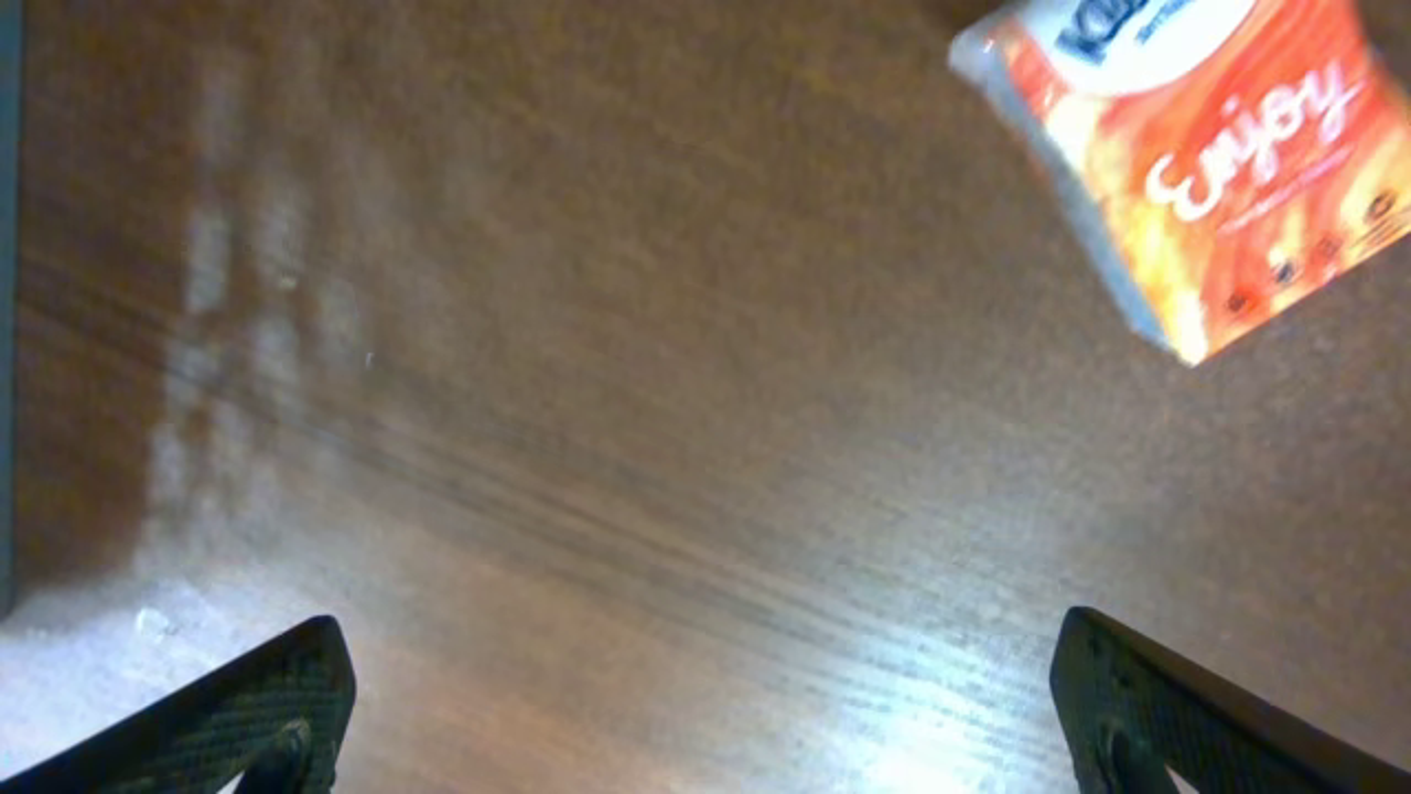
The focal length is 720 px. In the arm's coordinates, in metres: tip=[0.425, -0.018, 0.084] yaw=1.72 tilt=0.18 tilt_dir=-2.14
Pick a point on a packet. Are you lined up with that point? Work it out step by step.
Packet: at (1207, 113)
Where the gripper would land: (755, 415)
Offset right in the picture ~ 0.074 m
Offset up in the picture ~ 0.070 m
Picture right, in the arm's axes = (cos(yaw), sin(yaw)) = (cos(1.72), sin(1.72)) = (-0.149, 0.989)
Picture up, in the arm's axes = (-sin(yaw), cos(yaw)) = (-0.989, -0.149)
Move = offset right * picture right + offset up * picture up = 0.074 * (-0.149, 0.989) + 0.070 * (-0.989, -0.149) = (-0.080, 0.063) m
Target = tip + move = (0.425, -0.018) + (-0.080, 0.063) = (0.345, 0.045) m
Length of the move = sqrt((-0.080)**2 + 0.063**2) = 0.102 m
Lined up (within 0.02 m)? 0.102 >= 0.02, so no
